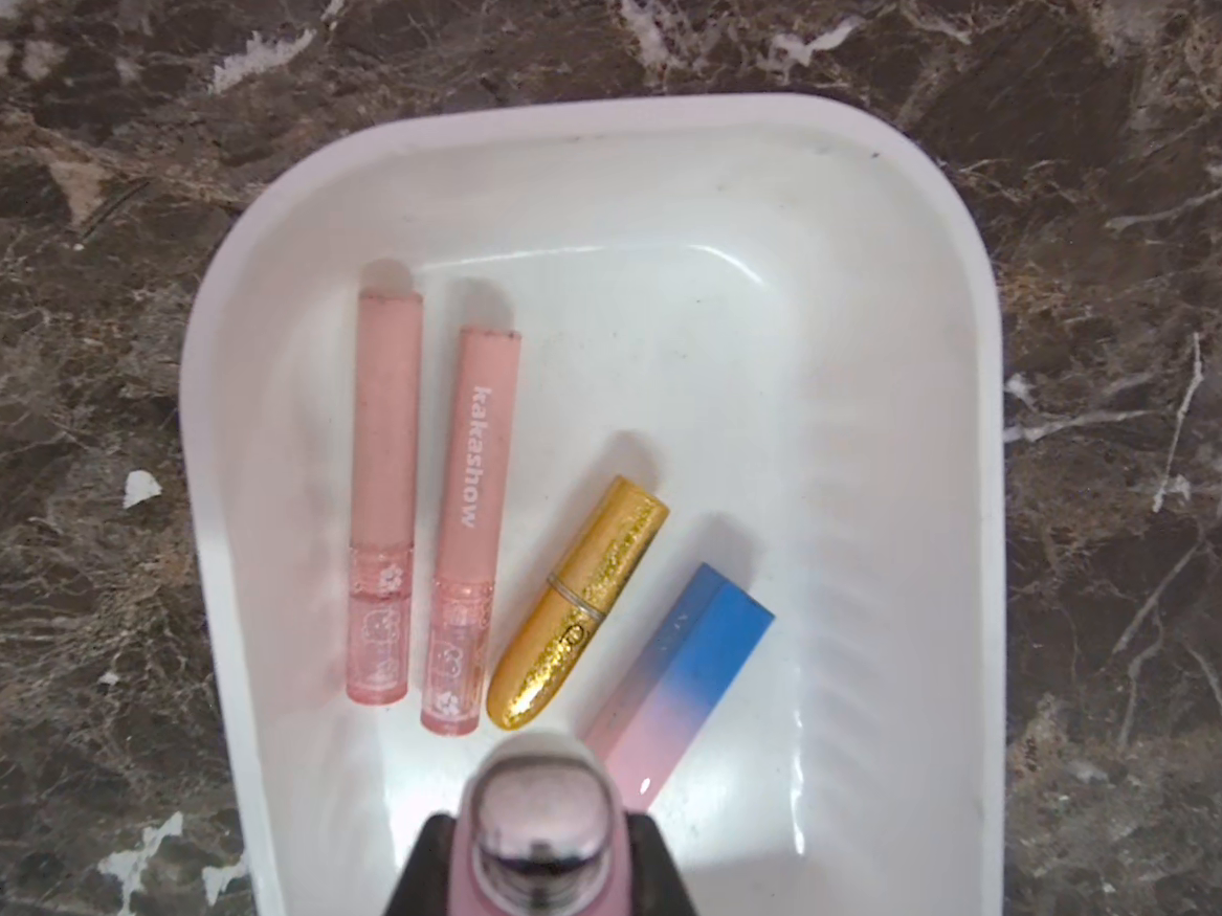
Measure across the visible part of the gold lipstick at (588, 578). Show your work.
True size ≈ 7.3 cm
Endpoints: (497, 723), (644, 490)
Apparent size = √((644 - 497)² + (723 - 490)²) = 275 px
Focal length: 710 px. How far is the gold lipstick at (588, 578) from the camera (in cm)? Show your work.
Distance from the camera = focal length · true size / apparent size = 710 · 7.3 / 275 = 18.8 cm
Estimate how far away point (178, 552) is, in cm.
19.6
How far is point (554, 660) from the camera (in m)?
0.19
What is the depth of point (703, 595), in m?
0.20
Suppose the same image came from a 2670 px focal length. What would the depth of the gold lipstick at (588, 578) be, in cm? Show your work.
Distance from the camera = focal length · true size / apparent size = 2670 · 7.3 / 275 = 70.9 cm
